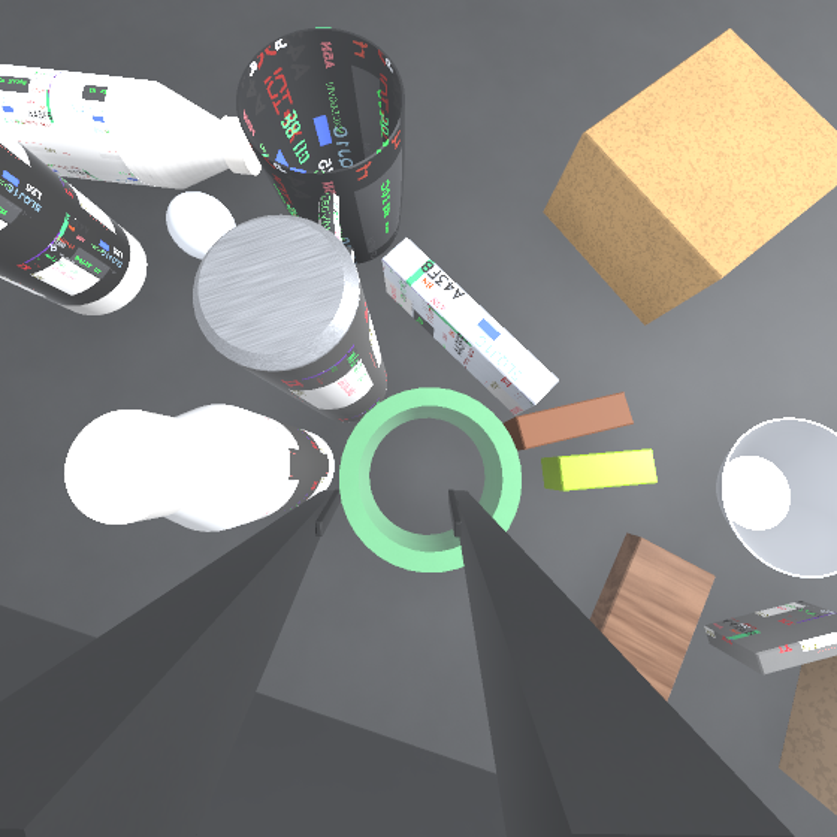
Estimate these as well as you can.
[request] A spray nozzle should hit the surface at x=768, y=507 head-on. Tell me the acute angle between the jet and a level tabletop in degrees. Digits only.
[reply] 90
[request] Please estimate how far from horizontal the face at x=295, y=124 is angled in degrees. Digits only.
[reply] 87
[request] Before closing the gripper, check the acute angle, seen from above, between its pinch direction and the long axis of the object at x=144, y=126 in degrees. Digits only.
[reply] 6
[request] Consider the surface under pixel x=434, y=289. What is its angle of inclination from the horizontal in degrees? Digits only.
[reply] 0
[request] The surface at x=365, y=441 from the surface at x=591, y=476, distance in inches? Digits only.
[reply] 5
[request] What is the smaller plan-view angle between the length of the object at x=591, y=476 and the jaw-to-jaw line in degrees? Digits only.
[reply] 5
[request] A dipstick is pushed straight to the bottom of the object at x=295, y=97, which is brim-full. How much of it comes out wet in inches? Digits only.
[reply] 3
